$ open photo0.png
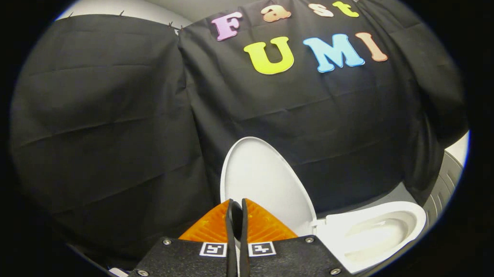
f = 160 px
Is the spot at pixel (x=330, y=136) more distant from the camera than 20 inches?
yes
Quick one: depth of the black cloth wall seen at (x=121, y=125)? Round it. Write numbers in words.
twenty-three inches
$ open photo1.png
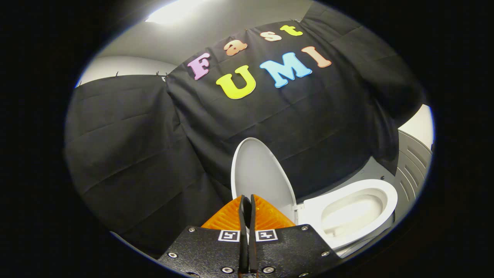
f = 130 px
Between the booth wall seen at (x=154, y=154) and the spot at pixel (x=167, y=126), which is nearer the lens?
the booth wall seen at (x=154, y=154)
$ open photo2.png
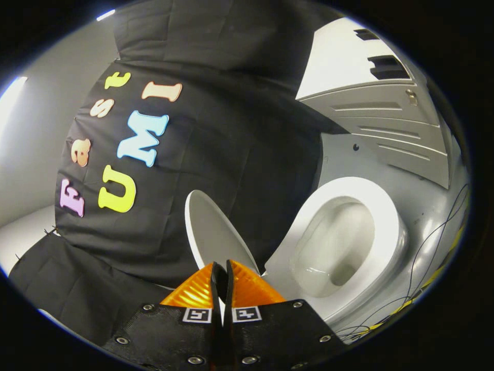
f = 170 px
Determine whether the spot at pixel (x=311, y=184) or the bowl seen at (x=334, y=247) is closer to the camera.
the bowl seen at (x=334, y=247)
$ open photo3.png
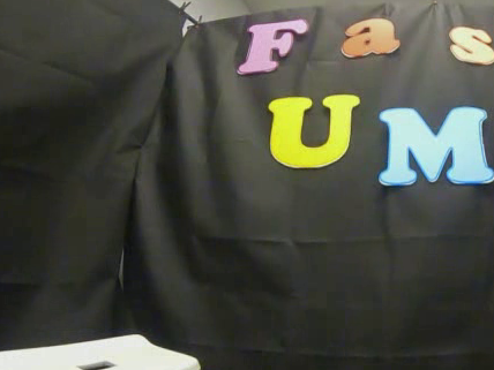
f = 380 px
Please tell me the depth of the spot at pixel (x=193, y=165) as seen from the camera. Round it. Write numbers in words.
fifty inches
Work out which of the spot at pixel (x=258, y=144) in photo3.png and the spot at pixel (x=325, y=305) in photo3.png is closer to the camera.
the spot at pixel (x=325, y=305) in photo3.png
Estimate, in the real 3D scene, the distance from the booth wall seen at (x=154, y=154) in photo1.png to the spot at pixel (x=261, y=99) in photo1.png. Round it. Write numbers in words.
thirty-six inches
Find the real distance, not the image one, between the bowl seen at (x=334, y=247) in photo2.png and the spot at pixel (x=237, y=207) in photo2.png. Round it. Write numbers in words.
twenty-five inches
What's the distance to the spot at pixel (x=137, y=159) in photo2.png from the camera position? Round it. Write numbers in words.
thirty-three inches
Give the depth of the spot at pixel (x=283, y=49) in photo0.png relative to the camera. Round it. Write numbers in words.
thirty-one inches
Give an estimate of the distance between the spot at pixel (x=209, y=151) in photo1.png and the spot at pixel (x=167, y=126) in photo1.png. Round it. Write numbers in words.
seventeen inches
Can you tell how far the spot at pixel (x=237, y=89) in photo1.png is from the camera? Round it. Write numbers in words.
thirty-five inches
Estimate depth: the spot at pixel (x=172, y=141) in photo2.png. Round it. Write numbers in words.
thirty-five inches
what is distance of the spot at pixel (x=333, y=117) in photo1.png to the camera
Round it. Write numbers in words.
thirty-two inches
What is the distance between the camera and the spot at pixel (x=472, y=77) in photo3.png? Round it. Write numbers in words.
forty-one inches
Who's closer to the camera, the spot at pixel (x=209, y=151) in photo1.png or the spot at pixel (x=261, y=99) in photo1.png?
the spot at pixel (x=261, y=99) in photo1.png
